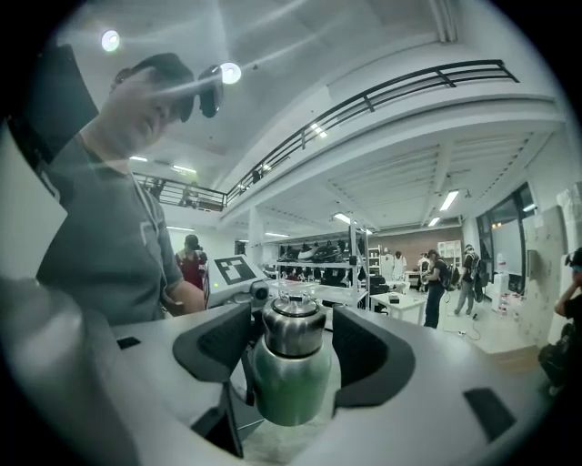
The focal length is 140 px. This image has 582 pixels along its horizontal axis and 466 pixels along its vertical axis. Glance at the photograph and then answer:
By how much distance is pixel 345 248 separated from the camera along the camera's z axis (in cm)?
222.0

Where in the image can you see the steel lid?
(293, 326)

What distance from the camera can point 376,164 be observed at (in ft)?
6.14

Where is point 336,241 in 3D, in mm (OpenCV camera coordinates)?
(850, 46, 2400)

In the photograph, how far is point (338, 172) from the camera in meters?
1.79

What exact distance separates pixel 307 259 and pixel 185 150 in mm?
5742

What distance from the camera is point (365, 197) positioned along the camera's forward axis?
309.4 centimetres

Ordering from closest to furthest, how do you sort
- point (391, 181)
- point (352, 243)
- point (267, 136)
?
point (352, 243)
point (391, 181)
point (267, 136)

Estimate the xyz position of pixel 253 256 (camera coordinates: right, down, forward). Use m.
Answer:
(-0.792, 0.371, 2.905)

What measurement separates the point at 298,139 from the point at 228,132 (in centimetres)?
264.0

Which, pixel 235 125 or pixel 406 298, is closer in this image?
pixel 406 298

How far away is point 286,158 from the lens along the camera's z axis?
2.92m

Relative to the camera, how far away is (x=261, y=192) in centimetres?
293.7

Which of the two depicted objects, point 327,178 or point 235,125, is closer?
point 327,178

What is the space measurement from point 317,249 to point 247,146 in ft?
14.68

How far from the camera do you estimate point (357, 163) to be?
155.0 centimetres

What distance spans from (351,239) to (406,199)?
2.94 metres

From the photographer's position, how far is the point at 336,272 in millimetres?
2331
